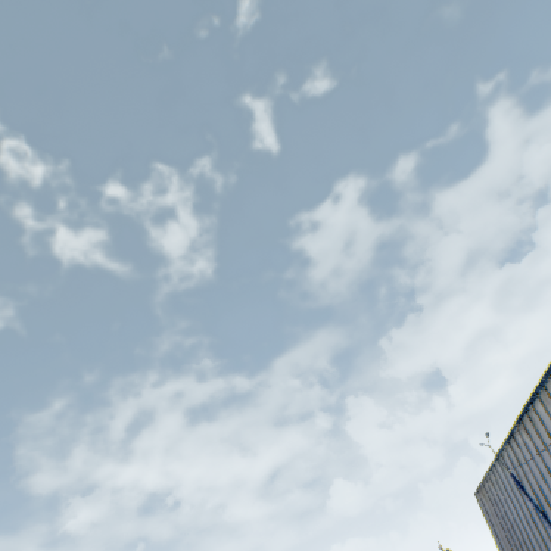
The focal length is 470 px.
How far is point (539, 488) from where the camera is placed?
34479 millimetres

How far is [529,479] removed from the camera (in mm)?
36046

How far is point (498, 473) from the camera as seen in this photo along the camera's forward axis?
4218 cm

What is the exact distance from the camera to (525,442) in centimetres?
3553

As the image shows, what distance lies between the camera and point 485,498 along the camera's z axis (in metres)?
47.4

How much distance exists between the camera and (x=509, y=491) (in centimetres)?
4070
